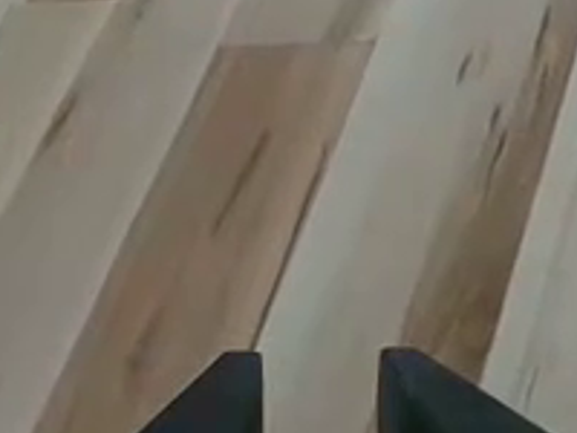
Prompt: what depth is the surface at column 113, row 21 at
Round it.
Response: approx. 26 centimetres

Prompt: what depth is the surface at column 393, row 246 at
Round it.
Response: approx. 18 centimetres

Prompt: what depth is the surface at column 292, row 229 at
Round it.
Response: approx. 19 centimetres

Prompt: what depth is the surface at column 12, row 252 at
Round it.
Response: approx. 22 centimetres

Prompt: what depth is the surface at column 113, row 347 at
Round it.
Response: approx. 19 centimetres

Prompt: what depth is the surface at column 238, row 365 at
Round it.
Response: approx. 10 centimetres

